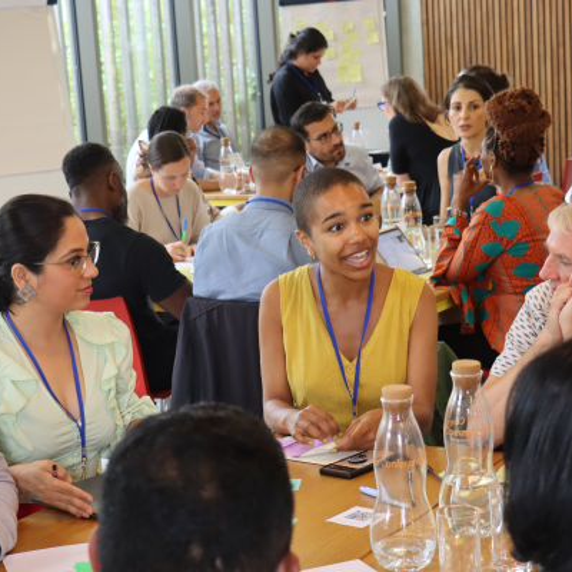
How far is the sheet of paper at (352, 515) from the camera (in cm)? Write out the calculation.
Opposite edges: (328, 518), (369, 526)
True size across the line of sight ≈ 8.1 cm
Size in pixels = √((369 − 328)² + (526 − 518)²) = 42 px
Focal length ≈ 920 px
Depth = focal length × true size ÷ size in pixels = 920 × 8.1 ÷ 42 = 177.4 cm
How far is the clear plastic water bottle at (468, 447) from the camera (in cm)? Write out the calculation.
Opposite edges: (457, 360), (484, 536)
True size across the line of sight ≈ 35.0 cm
Size in pixels = √((484 − 457)² + (536 − 360)²) = 178 px
Depth = focal length × true size ÷ size in pixels = 920 × 35.0 ÷ 178 = 180.9 cm
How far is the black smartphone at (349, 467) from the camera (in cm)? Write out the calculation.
Opposite edges: (319, 473), (370, 454)
True size across the line of sight ≈ 11.7 cm
Size in pixels = √((370 − 319)² + (473 − 454)²) = 54 px
Depth = focal length × true size ÷ size in pixels = 920 × 11.7 ÷ 54 = 199.3 cm
